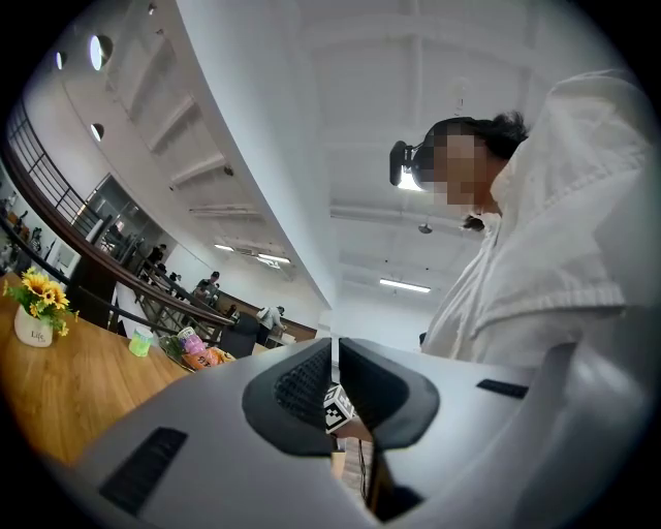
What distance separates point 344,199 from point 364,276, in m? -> 2.643 metres
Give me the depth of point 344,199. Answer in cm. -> 292.5 centimetres
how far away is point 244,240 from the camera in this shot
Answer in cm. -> 530.8 centimetres
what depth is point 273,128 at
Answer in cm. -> 122.6 centimetres
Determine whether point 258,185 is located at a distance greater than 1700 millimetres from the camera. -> No
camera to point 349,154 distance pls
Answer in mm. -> 2156 millimetres
